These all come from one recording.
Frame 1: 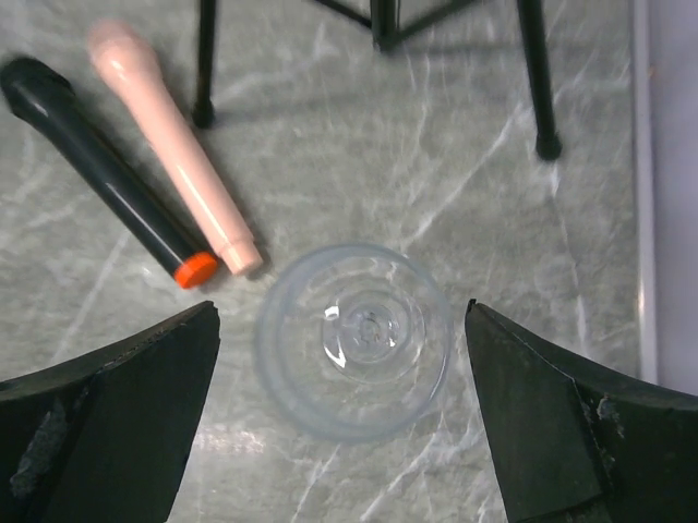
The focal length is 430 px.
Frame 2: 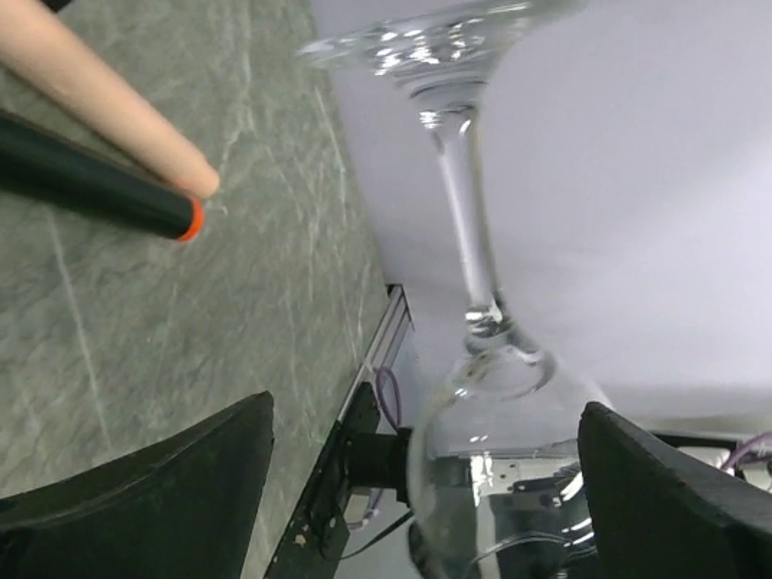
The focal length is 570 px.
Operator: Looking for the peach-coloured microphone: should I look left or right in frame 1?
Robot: Left
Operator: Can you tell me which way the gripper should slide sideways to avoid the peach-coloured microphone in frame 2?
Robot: Right
